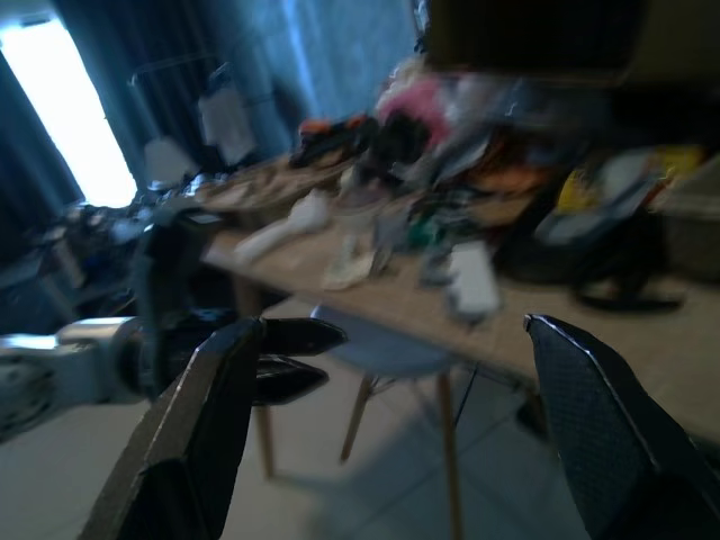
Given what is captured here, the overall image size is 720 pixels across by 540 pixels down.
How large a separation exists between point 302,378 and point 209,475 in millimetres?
193

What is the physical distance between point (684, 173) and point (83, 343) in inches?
19.32

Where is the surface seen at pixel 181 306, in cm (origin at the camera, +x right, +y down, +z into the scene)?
(-11.3, 2.7, 28.9)

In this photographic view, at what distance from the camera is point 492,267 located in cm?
42.8

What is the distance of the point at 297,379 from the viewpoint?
0.261m

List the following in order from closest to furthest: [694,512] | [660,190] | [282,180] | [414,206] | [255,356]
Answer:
[694,512], [255,356], [660,190], [414,206], [282,180]

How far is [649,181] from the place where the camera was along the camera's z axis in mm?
402

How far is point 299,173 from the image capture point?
0.918 meters

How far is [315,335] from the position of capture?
32.2cm

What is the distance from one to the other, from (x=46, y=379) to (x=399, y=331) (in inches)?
10.19

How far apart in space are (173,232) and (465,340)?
0.217m

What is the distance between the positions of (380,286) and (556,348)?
1.296 feet

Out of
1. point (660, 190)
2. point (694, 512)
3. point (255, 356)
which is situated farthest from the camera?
point (660, 190)

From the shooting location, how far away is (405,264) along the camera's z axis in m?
0.511

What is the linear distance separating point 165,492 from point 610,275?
36.7 cm

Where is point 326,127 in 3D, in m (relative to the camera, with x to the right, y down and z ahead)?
(-0.067, -0.268, 0.899)

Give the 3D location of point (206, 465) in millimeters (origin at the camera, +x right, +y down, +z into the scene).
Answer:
(-24, 31, 71)

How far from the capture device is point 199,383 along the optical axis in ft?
0.257

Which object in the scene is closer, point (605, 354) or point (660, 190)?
point (605, 354)

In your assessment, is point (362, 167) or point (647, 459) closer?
point (647, 459)

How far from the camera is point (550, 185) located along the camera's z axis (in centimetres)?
47.5

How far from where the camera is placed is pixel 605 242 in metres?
0.374
